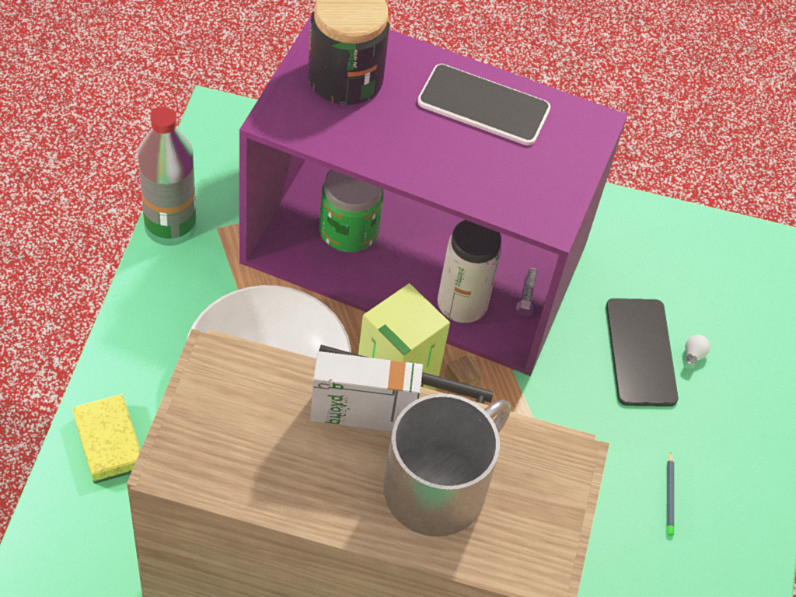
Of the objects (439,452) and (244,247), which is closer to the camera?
(439,452)

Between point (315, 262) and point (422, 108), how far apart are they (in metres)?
0.28

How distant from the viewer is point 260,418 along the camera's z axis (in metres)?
1.31

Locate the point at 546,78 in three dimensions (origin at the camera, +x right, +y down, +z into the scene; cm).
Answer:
(30.3, -44.9, 306.9)

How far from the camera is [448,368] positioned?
1811 millimetres

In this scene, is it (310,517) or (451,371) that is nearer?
(310,517)

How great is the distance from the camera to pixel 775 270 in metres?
1.97

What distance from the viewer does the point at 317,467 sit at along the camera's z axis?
1285 millimetres

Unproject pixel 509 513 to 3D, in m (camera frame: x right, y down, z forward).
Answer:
(0.095, 0.183, 1.277)

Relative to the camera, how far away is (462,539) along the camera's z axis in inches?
49.59

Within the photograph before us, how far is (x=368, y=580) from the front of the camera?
4.203 feet

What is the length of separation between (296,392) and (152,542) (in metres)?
0.19

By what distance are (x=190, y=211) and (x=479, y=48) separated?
1.36 m

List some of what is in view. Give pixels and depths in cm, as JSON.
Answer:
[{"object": "sponge", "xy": [107, 438], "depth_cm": 171.7}, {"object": "jar", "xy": [348, 49], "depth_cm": 163.8}]

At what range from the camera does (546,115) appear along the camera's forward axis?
68.07 inches

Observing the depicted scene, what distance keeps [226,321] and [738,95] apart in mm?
1626

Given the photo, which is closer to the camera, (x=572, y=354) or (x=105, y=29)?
(x=572, y=354)

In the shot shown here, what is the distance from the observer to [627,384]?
6.036 feet
